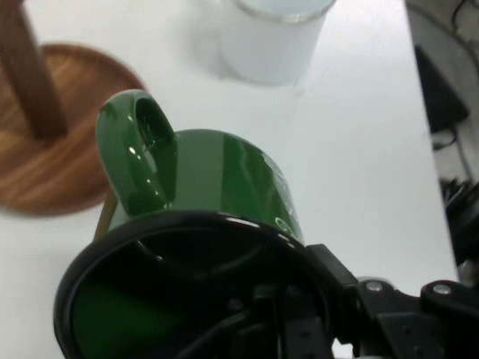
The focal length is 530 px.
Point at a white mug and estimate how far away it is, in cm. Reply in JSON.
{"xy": [268, 35], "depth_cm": 38.4}
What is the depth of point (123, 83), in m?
0.409
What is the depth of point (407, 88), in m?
0.455
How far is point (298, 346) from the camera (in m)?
0.115
